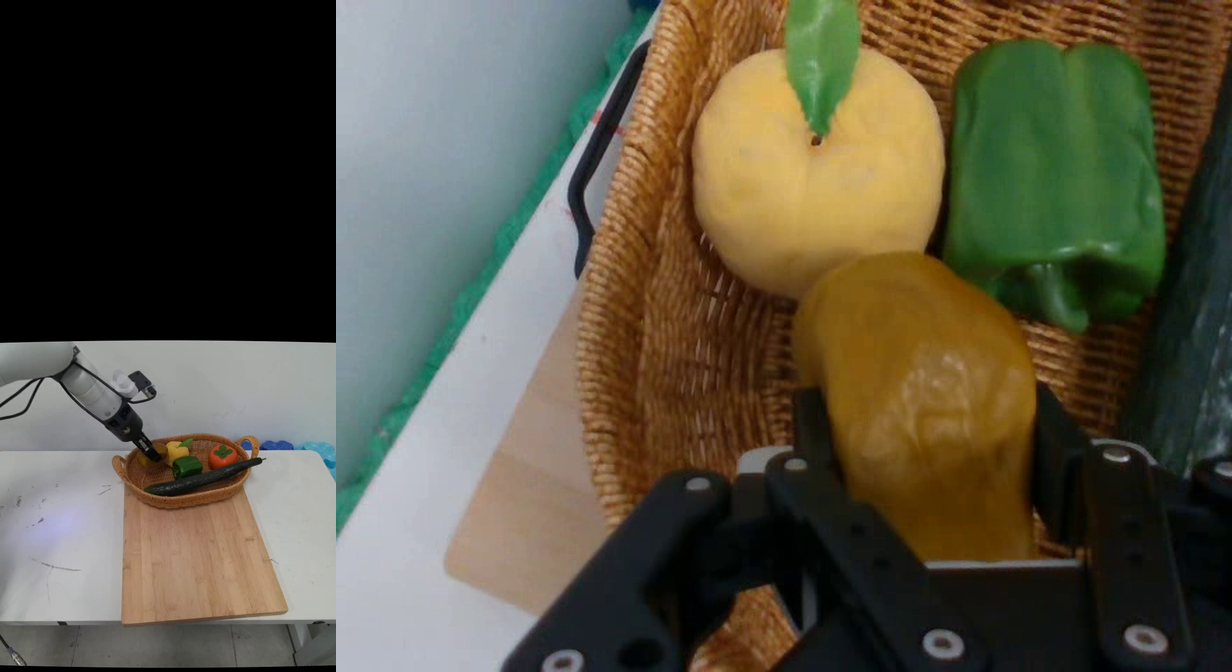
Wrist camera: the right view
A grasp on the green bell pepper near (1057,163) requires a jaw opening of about 6.0 cm.
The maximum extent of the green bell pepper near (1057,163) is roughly 8.5 cm.
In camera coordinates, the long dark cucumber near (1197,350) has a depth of 24.8 cm.
